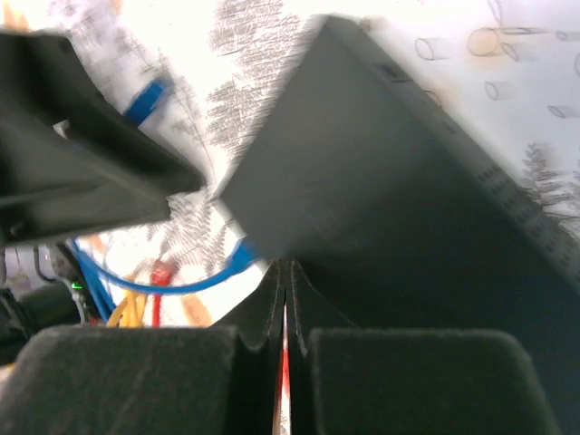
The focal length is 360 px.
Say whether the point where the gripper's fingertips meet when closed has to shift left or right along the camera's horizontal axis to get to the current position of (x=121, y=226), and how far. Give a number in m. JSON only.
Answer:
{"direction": "left", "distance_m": 0.083}

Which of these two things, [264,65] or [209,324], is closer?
[264,65]

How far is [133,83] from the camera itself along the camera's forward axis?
0.246 meters

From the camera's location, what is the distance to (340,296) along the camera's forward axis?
0.442ft

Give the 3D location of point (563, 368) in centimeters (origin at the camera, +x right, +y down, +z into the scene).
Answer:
(7.2, 3.9, 9.3)

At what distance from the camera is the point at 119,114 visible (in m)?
0.212

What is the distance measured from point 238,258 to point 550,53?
160mm

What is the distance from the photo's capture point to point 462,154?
0.327ft

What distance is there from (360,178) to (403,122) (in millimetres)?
23

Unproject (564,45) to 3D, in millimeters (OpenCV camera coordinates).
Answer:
(72, -46, 93)

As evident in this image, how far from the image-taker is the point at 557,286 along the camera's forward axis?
88 mm

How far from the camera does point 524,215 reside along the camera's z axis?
0.315ft

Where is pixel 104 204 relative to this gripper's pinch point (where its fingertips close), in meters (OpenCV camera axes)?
(-0.089, -0.028, 0.023)

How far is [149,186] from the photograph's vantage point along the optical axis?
170 mm

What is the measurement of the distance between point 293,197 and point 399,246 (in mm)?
46

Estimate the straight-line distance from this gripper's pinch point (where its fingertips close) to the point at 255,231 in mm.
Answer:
24

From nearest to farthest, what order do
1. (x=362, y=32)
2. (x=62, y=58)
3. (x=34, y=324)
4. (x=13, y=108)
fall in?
(x=362, y=32), (x=13, y=108), (x=62, y=58), (x=34, y=324)

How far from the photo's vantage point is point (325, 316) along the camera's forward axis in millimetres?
86

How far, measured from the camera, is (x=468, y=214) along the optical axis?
0.319 ft

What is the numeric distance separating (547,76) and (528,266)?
0.173ft

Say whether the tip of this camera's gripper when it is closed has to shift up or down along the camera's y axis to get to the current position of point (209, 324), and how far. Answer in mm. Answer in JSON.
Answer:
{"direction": "down", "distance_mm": 61}

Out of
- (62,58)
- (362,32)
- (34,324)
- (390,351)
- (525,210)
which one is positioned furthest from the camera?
(34,324)

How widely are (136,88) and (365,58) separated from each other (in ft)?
0.643

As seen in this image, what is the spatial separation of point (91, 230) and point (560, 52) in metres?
0.199

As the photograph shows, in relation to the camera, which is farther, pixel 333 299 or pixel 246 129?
pixel 246 129

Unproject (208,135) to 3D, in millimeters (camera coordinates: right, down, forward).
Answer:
(-47, -50, 206)

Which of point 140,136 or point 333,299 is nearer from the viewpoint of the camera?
point 333,299
